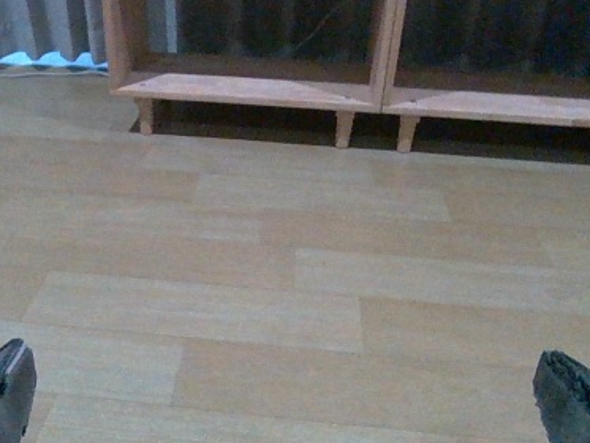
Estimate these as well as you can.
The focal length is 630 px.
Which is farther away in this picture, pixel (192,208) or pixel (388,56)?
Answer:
Pixel (388,56) is further away.
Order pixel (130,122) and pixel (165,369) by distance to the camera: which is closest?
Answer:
Pixel (165,369) is closest.
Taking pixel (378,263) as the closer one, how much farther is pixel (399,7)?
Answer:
0.236m behind.
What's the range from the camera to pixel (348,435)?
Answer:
0.748m.
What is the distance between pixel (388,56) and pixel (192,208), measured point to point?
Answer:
approx 0.537m
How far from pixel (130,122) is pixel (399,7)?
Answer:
Around 0.657m, point to point.
